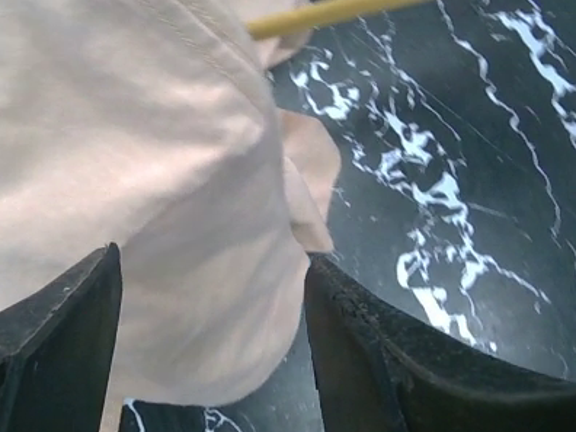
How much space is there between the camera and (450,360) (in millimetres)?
81

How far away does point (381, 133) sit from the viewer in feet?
1.197

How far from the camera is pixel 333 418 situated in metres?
0.114

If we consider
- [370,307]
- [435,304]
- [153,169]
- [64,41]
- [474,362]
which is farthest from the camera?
[435,304]

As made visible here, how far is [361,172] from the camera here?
1.188 ft

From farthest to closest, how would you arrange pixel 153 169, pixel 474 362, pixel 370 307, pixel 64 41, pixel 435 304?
pixel 435 304 > pixel 153 169 > pixel 64 41 > pixel 370 307 > pixel 474 362

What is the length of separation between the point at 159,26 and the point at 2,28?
0.042 metres

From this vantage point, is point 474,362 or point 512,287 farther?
point 512,287

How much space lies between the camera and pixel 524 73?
37.3 centimetres

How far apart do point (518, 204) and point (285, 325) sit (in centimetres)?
16.5

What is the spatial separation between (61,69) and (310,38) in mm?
247

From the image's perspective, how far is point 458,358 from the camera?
82 millimetres

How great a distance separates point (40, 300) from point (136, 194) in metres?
0.067

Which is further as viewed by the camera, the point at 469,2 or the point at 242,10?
the point at 469,2

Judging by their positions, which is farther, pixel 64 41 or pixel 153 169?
pixel 153 169

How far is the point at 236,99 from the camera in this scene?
152mm

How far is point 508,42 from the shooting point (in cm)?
37.4

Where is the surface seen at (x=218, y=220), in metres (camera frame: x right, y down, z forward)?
(-0.024, 0.001, 0.194)

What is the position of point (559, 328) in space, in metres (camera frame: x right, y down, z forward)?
(0.160, 0.066, 0.364)

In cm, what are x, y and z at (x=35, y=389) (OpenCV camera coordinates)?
(-3.7, 2.5, 8.0)

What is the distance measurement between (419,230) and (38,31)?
0.898 feet

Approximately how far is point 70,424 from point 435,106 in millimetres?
317

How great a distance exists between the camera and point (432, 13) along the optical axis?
0.372m
